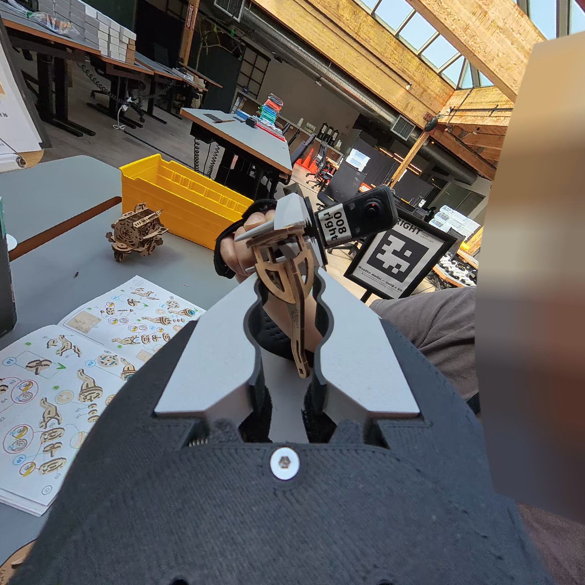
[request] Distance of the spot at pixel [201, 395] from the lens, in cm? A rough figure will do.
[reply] ~7 centimeters
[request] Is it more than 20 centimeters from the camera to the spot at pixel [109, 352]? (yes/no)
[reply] yes
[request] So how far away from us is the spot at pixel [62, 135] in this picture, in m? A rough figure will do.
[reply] ~2.28 meters
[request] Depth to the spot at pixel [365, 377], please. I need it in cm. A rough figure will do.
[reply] ~7 centimeters
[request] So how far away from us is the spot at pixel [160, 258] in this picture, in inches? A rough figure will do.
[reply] ~20 inches
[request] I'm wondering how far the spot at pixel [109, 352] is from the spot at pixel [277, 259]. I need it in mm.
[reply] ~313 millimeters
